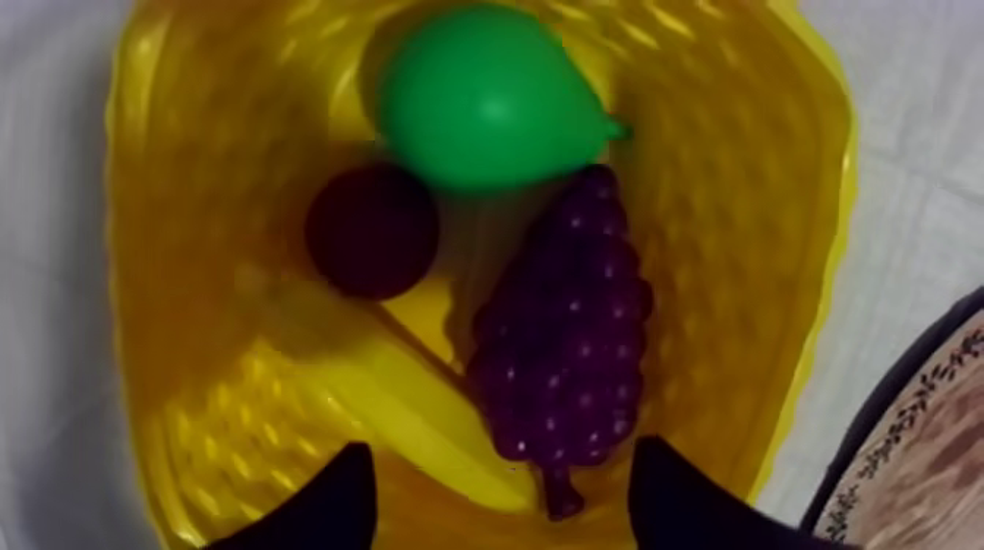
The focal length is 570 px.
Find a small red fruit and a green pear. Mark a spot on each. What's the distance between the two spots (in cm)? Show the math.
Small red fruit: pixel (371, 228), depth ≈ 21.1 cm
Green pear: pixel (483, 97), depth ≈ 16.9 cm
Gap across the image ≈ 5.7 cm
Depth gap = 21.1 - 16.9 = 4.2 cm
Straight-line distance = √(gap across the image² + depth gap²) = √(5.7² + 4.2²) = 7.1 cm
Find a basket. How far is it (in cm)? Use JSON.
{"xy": [205, 176], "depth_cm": 16.6}
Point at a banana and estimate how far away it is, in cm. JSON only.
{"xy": [397, 405], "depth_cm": 21.8}
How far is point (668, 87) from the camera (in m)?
0.17
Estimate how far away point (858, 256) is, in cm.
24.3
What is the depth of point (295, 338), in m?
0.21
